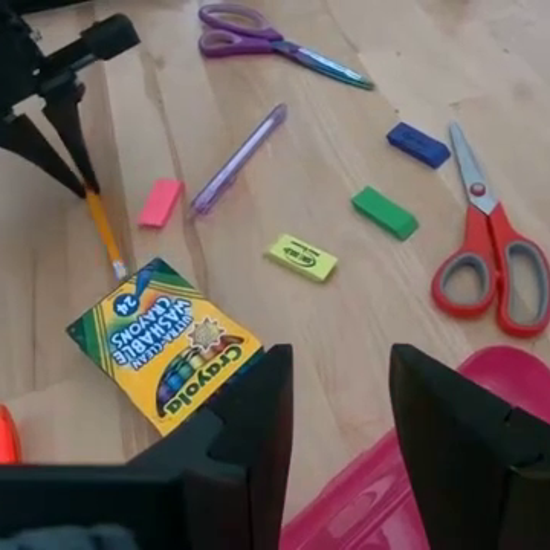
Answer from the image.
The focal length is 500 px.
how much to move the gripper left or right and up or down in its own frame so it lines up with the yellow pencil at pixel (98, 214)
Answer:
The alignment correction needed for the yellow pencil at pixel (98, 214) in gripper coordinates is 15.6 centimeters left and 3.1 centimeters down.
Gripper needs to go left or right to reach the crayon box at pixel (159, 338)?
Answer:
Left!
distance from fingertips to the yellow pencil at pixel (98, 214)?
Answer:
roughly 30.9 centimeters
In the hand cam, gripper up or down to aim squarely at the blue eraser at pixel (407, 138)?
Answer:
It's up.
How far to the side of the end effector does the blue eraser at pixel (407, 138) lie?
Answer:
That's 7.9 centimeters right.
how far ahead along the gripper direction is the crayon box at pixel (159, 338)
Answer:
15.9 centimeters more.
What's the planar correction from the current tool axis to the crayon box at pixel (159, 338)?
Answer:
The alignment correction needed for the crayon box at pixel (159, 338) in the tool frame is 8.8 centimeters left and 7.8 centimeters down.
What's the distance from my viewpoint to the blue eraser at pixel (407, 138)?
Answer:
The camera is 39.3 centimeters from the blue eraser at pixel (407, 138).
